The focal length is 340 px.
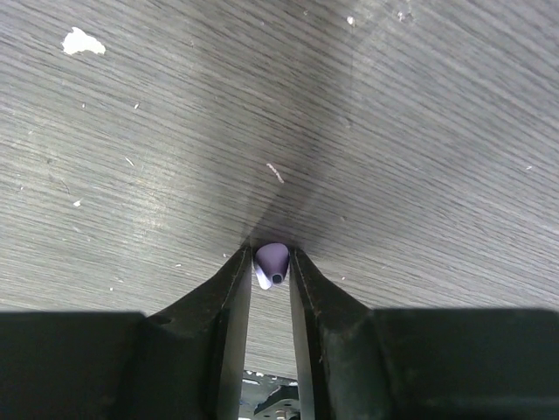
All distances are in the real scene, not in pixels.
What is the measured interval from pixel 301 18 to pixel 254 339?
0.595 feet

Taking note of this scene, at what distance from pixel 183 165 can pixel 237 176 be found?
1.8 cm

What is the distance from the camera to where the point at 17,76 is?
0.093 m

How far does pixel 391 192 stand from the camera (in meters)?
0.122

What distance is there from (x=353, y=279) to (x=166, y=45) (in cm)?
12.4

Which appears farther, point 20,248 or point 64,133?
point 20,248

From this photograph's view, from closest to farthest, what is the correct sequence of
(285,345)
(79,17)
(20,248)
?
(79,17) → (20,248) → (285,345)

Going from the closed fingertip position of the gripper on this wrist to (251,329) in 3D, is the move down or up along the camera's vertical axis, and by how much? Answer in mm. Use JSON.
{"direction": "down", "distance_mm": 50}

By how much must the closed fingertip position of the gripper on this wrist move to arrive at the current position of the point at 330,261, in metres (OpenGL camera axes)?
(0.027, -0.003, -0.002)

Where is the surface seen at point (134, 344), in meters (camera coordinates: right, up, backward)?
(-0.015, -0.014, -0.036)

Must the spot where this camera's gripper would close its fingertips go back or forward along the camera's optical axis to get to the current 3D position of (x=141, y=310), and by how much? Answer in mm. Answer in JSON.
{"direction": "forward", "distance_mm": 39}

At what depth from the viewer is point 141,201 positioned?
0.127m

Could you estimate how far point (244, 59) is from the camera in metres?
0.089

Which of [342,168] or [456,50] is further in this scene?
[342,168]

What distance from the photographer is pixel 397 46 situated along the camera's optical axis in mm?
85

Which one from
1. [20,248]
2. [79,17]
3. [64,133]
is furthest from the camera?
[20,248]

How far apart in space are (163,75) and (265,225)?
65mm

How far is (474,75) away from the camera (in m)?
0.090

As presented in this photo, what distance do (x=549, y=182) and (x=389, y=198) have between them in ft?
0.176

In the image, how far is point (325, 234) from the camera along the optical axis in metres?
0.139

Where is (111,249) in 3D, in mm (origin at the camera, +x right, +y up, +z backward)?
(-71, -16, -149)

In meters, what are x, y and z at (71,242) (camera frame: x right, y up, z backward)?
(-0.087, -0.012, -0.146)

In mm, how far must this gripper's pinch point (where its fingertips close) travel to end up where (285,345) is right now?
96

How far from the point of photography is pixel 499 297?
17.2cm

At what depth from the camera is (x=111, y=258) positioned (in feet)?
0.504

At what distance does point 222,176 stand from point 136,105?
0.034m

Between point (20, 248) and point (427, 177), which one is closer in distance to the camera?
point (427, 177)
